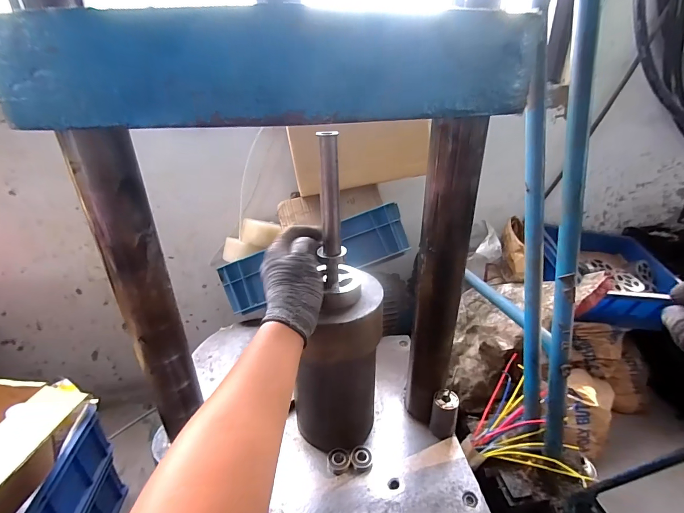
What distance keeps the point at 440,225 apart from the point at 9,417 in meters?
0.794

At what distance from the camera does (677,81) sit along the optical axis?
39.77 inches

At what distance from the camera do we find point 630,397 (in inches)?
43.42

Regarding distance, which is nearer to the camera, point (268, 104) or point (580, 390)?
point (268, 104)

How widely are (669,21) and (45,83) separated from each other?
4.488 feet

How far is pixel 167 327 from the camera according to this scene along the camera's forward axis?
1.546 ft

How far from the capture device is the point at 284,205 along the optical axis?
81.9 cm

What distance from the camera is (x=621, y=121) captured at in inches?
43.00

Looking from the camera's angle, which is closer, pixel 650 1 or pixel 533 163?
pixel 533 163

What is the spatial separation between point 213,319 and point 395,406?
75.4 centimetres

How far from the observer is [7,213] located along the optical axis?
88.7 cm

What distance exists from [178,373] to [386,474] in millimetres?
339

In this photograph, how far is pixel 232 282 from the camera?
795mm

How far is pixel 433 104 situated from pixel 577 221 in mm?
274

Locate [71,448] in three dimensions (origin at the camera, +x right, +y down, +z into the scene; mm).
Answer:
(-572, 407, 736)

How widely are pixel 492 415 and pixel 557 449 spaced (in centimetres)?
13.1

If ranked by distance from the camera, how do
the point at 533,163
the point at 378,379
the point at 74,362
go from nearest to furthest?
1. the point at 533,163
2. the point at 378,379
3. the point at 74,362

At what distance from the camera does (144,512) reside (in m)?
0.214

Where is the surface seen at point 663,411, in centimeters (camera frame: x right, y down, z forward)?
(95.8, 46.1, 103.7)

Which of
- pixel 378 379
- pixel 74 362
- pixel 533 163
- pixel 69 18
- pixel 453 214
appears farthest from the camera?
pixel 74 362

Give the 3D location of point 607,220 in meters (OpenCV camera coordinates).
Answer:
(0.967, -0.131, 1.267)

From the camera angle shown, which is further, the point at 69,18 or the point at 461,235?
the point at 461,235

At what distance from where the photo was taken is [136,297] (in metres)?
0.425
